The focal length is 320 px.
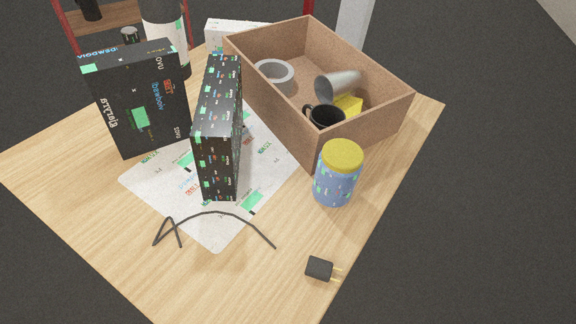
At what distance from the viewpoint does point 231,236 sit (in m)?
0.558

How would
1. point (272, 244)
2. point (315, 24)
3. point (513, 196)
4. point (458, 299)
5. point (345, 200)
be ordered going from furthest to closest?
point (513, 196) > point (458, 299) > point (315, 24) > point (345, 200) > point (272, 244)

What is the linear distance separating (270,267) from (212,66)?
0.369 m

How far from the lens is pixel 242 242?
21.73 inches

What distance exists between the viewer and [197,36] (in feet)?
8.407

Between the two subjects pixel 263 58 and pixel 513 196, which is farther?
pixel 513 196

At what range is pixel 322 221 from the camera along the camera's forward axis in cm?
59.1

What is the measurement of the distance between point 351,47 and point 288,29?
0.188 metres

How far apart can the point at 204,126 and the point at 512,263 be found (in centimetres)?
161.7

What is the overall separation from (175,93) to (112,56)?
0.118 m

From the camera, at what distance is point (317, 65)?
3.005ft

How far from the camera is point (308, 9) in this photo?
7.600 feet

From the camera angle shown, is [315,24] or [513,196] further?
[513,196]

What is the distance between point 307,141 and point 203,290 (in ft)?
1.024

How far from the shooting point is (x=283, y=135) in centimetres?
68.9

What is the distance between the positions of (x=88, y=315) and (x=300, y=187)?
109.9 centimetres

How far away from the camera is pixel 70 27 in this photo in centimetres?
129.2

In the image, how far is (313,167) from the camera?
63.9 cm

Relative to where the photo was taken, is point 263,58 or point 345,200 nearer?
point 345,200

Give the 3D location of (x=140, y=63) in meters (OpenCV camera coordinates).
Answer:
(-0.243, -0.161, 0.530)

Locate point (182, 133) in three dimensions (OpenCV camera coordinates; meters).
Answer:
(-0.222, -0.061, 0.681)

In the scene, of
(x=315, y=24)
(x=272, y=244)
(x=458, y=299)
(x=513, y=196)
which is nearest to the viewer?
(x=272, y=244)

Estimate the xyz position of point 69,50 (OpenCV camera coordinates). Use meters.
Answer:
(-1.566, -0.800, 2.310)
